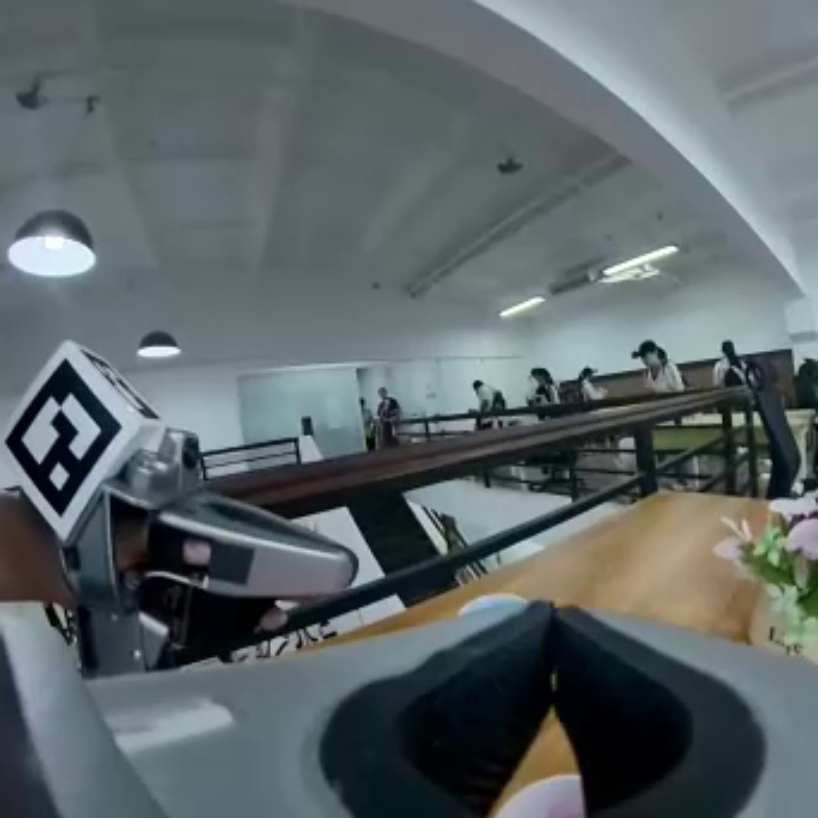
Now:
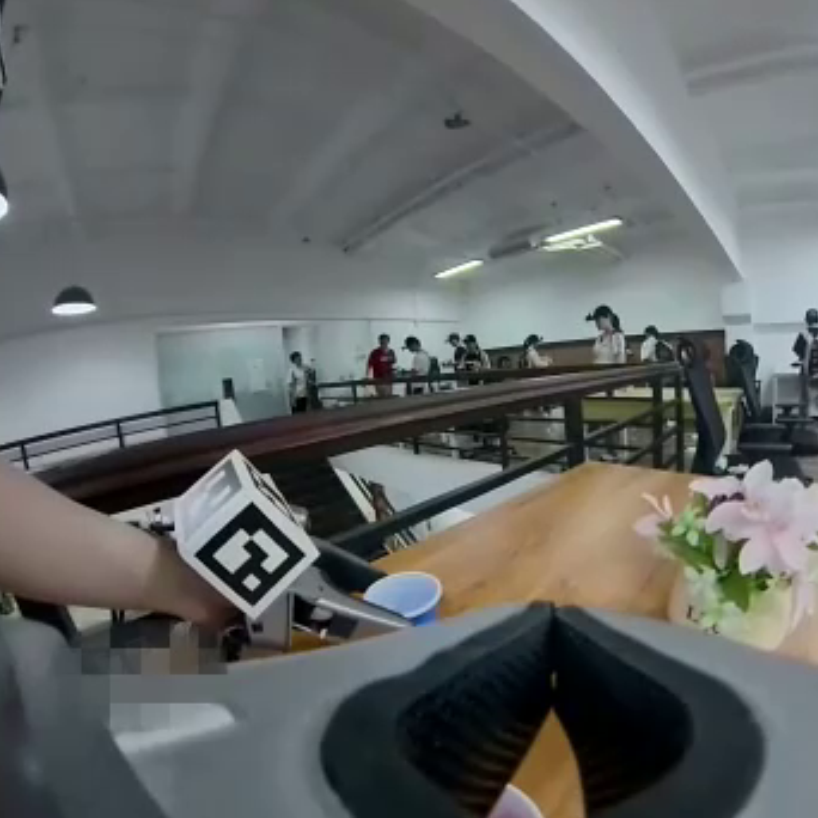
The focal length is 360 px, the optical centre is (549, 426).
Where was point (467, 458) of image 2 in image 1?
[537, 490]
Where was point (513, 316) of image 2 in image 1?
[577, 349]
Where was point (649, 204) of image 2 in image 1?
[702, 228]
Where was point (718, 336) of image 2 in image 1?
[786, 356]
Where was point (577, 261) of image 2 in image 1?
[637, 291]
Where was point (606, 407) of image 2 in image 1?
[675, 436]
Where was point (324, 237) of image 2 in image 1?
[392, 284]
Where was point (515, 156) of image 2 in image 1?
[568, 194]
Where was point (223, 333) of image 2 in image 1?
[302, 375]
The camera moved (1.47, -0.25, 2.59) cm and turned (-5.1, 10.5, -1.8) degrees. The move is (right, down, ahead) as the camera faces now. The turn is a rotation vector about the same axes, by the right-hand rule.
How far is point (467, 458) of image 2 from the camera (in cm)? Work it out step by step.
Match in image 1: (537, 490)
Lens distortion: small
Corrected for the turn = (537, 490) rotated by (5.1, -10.5, 1.8) degrees = (469, 457)
Disparity in x = 469 - 467 = 2 px, too small to triangulate
Estimated depth ≈ 368.8 cm
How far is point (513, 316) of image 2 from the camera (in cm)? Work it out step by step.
Match in image 1: (577, 349)
Lens distortion: small
Corrected for the turn = (577, 349) rotated by (5.1, -10.5, 1.8) degrees = (514, 314)
Disparity in y = 314 - 316 = -2 px, too small to triangulate
Estimated depth ≈ 572.7 cm
